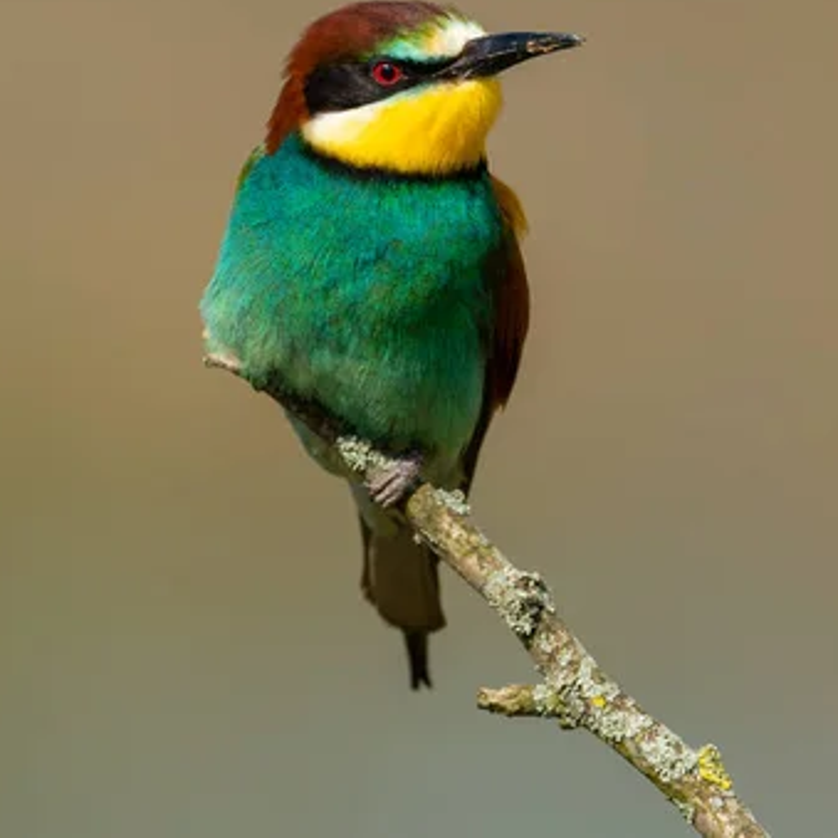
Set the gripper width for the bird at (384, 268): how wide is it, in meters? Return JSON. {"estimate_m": 0.074}
